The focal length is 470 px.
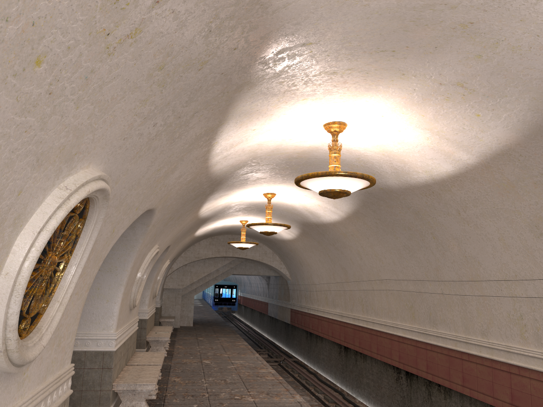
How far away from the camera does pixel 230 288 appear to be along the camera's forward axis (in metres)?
40.0

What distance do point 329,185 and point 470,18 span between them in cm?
250

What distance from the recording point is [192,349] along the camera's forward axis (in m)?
14.0

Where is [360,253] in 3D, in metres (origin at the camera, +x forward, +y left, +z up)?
(11.37, -2.16, -1.20)

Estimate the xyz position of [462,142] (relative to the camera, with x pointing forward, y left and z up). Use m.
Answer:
(5.54, -2.25, 0.72)

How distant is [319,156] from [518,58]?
3.80 metres

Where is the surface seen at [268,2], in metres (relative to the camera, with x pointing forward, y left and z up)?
(2.75, 0.02, 1.17)

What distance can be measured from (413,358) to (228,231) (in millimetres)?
10444

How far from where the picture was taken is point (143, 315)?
12608mm

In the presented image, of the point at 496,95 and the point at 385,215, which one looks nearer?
the point at 496,95

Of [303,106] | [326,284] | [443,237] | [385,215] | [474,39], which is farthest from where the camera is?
[326,284]

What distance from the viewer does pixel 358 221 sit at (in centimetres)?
1016

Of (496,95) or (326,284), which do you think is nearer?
(496,95)

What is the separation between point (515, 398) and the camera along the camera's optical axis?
6.58 metres

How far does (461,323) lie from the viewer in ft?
25.9

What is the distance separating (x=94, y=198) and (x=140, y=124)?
55cm

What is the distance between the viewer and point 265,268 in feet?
73.7

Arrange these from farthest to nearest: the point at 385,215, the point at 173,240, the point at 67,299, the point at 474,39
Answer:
the point at 173,240 → the point at 385,215 → the point at 474,39 → the point at 67,299

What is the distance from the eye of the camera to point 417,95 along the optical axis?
4.91 m

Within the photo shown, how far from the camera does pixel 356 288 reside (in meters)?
12.6

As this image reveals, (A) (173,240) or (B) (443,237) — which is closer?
(B) (443,237)

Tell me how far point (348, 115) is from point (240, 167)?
7.57 ft

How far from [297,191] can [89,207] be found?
7245mm
